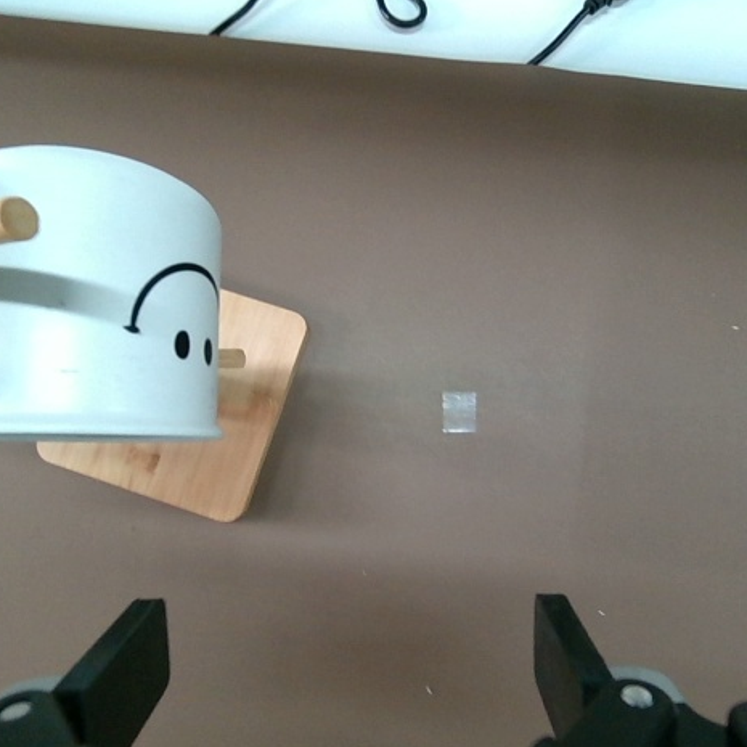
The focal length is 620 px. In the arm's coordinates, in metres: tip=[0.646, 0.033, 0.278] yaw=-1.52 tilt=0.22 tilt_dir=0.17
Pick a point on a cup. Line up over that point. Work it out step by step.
Cup: at (68, 304)
Where the gripper would land: (392, 514)
Gap right in the image ≈ -0.081 m
Gap up in the image ≈ 0.084 m
Image right, in the arm's axes = (cos(yaw), sin(yaw)) = (cos(-1.52), sin(-1.52)) = (0.051, -0.999)
Image up, in the arm's axes = (-sin(yaw), cos(yaw)) = (0.999, 0.051)
Move = gap right · image right + gap up · image up = -0.081 · (0.051, -0.999) + 0.084 · (0.999, 0.051) = (0.080, 0.085) m
Goal = tip + move = (0.646, 0.033) + (0.080, 0.085) = (0.726, 0.118) m
Length of the move = √(0.080² + 0.085²) = 0.117 m
Lined up already (within 0.02 m)? 0.117 ≥ 0.02, so no
